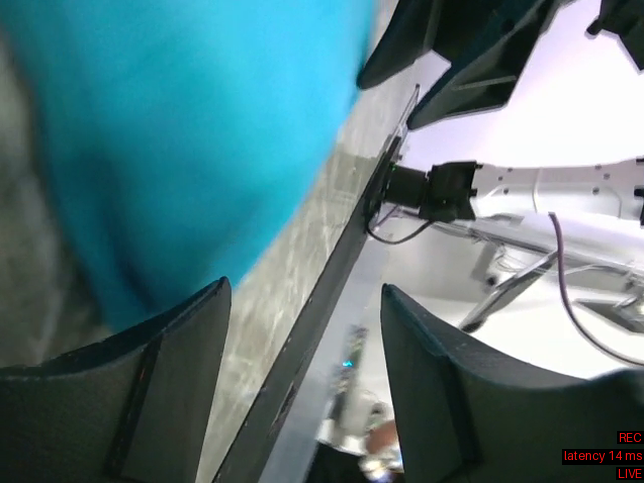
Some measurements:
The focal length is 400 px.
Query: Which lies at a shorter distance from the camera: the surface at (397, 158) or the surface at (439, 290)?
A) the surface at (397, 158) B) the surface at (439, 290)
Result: A) the surface at (397, 158)
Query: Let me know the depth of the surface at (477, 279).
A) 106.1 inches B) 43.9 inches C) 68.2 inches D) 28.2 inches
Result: B) 43.9 inches
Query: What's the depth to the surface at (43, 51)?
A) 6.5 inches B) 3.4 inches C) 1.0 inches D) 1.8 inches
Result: B) 3.4 inches
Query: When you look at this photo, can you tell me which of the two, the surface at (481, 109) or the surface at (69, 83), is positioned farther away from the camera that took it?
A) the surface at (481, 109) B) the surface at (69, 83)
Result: A) the surface at (481, 109)
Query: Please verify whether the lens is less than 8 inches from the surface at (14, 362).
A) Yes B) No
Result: A) Yes
